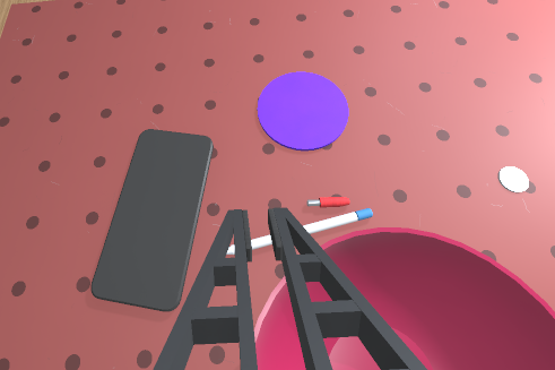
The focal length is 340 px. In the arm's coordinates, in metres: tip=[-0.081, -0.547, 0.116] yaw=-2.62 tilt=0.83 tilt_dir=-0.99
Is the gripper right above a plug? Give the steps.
Plug: pixel (329, 201)
Going straight down, the gripper lands at: (258, 267)
Gap right in the picture ≈ 0.065 m
Gap up in the picture ≈ 0.048 m
Picture right, in the arm's axes = (cos(yaw), sin(yaw)) = (cos(-2.62), sin(-2.62)) = (-0.867, -0.498)
Picture up, in the arm's axes = (-sin(yaw), cos(yaw)) = (0.498, -0.867)
Move = gap right × picture right + gap up × picture up = 0.065 × (-0.867, -0.498) + 0.048 × (0.498, -0.867) = (-0.032, -0.074) m
New position = tip + move = (-0.081, -0.547) + (-0.032, -0.074) = (-0.113, -0.621) m
Length of the move = √((-0.032)² + (-0.074)²) = 0.081 m
Lined up (within 0.02 m)? 0.081 ≥ 0.02, so no
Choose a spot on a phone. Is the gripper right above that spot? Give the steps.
Phone: pixel (155, 222)
Going straight down, the gripper lands at: (258, 267)
Gap right in the picture ≈ -0.087 m
Gap up in the picture ≈ 0.040 m
Picture right, in the arm's axes = (cos(yaw), sin(yaw)) = (cos(-2.62), sin(-2.62)) = (-0.867, -0.498)
Picture up, in the arm's axes = (-sin(yaw), cos(yaw)) = (0.498, -0.867)
Move = gap right × picture right + gap up × picture up = -0.087 × (-0.867, -0.498) + 0.040 × (0.498, -0.867) = (0.095, 0.009) m
New position = tip + move = (-0.081, -0.547) + (0.095, 0.009) = (0.014, -0.538) m
Length of the move = √(0.095² + 0.009²) = 0.095 m
Lined up (within 0.02 m)? 0.095 ≥ 0.02, so no
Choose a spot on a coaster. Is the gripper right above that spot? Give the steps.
Coaster: pixel (302, 111)
Going straight down, the gripper lands at: (258, 267)
Gap right in the picture ≈ 0.054 m
Gap up in the picture ≈ 0.142 m
Picture right, in the arm's axes = (cos(yaw), sin(yaw)) = (cos(-2.62), sin(-2.62)) = (-0.867, -0.498)
Picture up, in the arm's axes = (-sin(yaw), cos(yaw)) = (0.498, -0.867)
Move = gap right × picture right + gap up × picture up = 0.054 × (-0.867, -0.498) + 0.142 × (0.498, -0.867) = (0.024, -0.150) m
New position = tip + move = (-0.081, -0.547) + (0.024, -0.150) = (-0.057, -0.697) m
Length of the move = √(0.024² + (-0.150)²) = 0.152 m
Lined up (within 0.02 m)? 0.152 ≥ 0.02, so no
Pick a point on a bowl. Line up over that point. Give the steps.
Bowl: pixel (440, 323)
Going straight down, the gripper lands at: (258, 267)
Gap right in the picture ≈ 0.127 m
Gap up in the picture ≈ -0.045 m
Picture right, in the arm's axes = (cos(yaw), sin(yaw)) = (cos(-2.62), sin(-2.62)) = (-0.867, -0.498)
Picture up, in the arm's axes = (-sin(yaw), cos(yaw)) = (0.498, -0.867)
Move = gap right × picture right + gap up × picture up = 0.127 × (-0.867, -0.498) + (-0.045) × (0.498, -0.867) = (-0.133, -0.024) m
New position = tip + move = (-0.081, -0.547) + (-0.133, -0.024) = (-0.214, -0.571) m
Length of the move = √((-0.133)² + (-0.024)²) = 0.135 m
Lined up already (within 0.02 m)? 0.135 ≥ 0.02, so no
